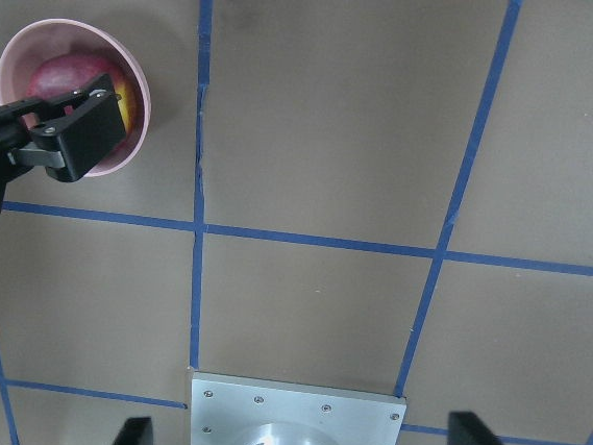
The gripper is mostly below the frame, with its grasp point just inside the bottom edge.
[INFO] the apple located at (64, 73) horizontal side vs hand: left
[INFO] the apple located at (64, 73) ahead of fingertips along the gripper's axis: 22 cm
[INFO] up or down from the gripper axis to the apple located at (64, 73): up
